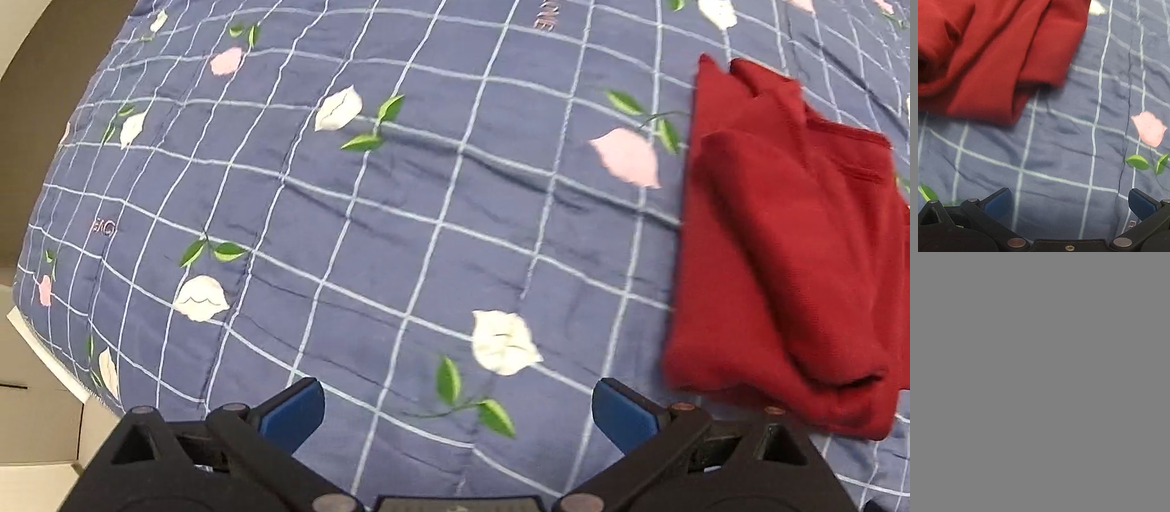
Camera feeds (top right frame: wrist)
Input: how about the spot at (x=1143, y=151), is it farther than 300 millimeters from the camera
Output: nope
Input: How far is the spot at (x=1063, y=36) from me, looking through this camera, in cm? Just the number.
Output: 18.3
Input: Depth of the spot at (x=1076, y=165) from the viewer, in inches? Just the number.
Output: 7.0
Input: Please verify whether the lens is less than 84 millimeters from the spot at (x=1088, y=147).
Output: nope
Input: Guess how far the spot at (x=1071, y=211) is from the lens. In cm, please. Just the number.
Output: 16.6
